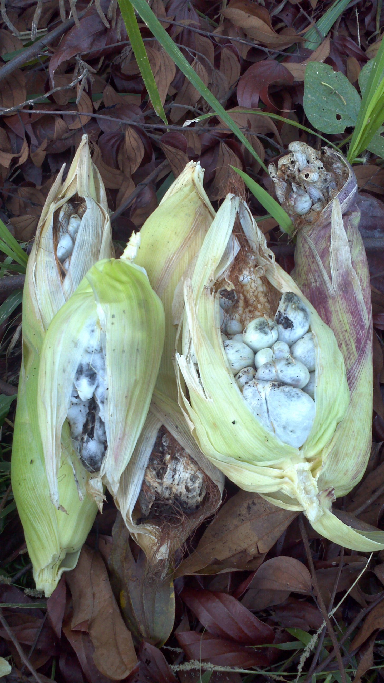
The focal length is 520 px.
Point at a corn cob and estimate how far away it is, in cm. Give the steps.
Pixel: (38, 313)
Endpoints: (38, 586), (83, 138)
Size in the image = √((83 - 38)² + (586 - 138)²) = 450 px
Actual size ≈ 26.5 cm
Depth = focal length × actual size / size in the image = 520 × 26.5 / 450 = 30.6 cm
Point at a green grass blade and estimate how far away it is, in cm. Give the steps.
Pixel: (270, 116)
Endpoints: (186, 121), (337, 147)
Size in the image = √((337 - 186)² + (147 - 121)²) = 153 px
Actual size ≈ 9.5 cm
Depth = focal length × actual size / size in the image = 520 × 9.5 / 153 = 32.3 cm
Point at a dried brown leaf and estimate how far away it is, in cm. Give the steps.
Pixel: (141, 591)
Endpoints: (117, 517), (163, 641)
Size in the image = √((163 - 117)² + (641 - 517)²) = 132 px
Actual size ≈ 8.1 cm
Depth = focal length × actual size / size in the image = 520 × 8.1 / 132 = 31.9 cm
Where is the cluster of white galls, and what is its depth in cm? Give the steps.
Pixel: (275, 367)
Endpoints: (232, 290), (296, 447)
Size in the image = √((296 - 232)² + (447 - 290)²) = 170 px
Actual size ≈ 8.8 cm
Depth = focal length × actual size / size in the image = 520 × 8.8 / 170 = 26.9 cm
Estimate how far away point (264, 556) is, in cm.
32.1
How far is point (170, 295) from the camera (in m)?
0.31
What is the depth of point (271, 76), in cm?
37.5
